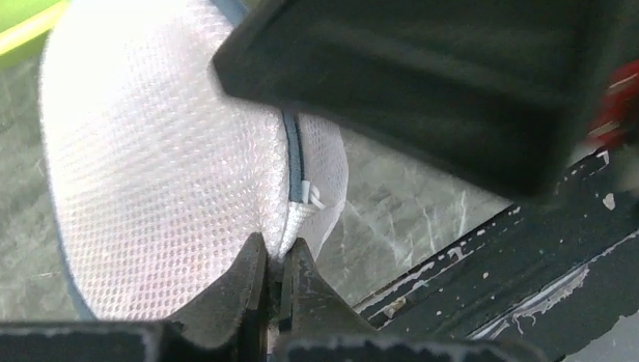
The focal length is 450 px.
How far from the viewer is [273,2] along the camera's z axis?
0.282 feet

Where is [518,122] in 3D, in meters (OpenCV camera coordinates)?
(0.034, -0.010, 0.077)

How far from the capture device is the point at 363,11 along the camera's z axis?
8.2 cm

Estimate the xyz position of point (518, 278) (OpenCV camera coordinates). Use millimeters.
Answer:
(137, 67, 311)

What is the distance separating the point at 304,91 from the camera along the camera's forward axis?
99 millimetres

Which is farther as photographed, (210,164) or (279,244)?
(210,164)

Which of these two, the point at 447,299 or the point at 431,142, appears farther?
the point at 447,299

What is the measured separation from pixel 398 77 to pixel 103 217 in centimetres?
15.1

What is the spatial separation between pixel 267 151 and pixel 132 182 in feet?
0.265

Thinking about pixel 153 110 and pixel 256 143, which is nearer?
pixel 256 143

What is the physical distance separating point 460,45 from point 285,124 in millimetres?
57

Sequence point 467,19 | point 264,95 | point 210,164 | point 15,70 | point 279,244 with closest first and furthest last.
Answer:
point 467,19 < point 264,95 < point 279,244 < point 210,164 < point 15,70

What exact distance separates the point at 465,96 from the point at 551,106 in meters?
0.014

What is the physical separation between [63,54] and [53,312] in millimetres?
186

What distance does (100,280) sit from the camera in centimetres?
18.7

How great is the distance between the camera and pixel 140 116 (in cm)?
16.3

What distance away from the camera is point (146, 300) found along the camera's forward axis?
174 millimetres

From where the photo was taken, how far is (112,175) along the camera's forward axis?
0.180 meters

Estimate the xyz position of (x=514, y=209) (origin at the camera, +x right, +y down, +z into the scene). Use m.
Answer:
(0.133, 0.019, 0.310)

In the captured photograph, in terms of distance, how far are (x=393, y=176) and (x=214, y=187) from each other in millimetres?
169

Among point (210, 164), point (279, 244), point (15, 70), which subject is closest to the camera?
point (279, 244)

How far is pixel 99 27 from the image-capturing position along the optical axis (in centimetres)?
15.8

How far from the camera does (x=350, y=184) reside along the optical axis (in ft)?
0.973
